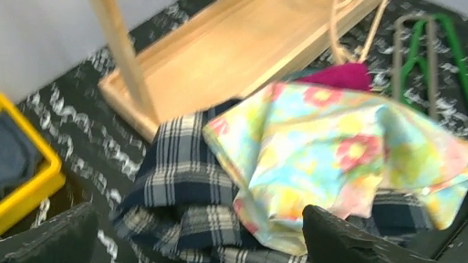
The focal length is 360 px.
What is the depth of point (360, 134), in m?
0.37
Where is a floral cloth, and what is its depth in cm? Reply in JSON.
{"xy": [298, 144], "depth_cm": 37.6}
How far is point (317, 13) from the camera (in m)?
0.76
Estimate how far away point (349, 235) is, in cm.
10.6
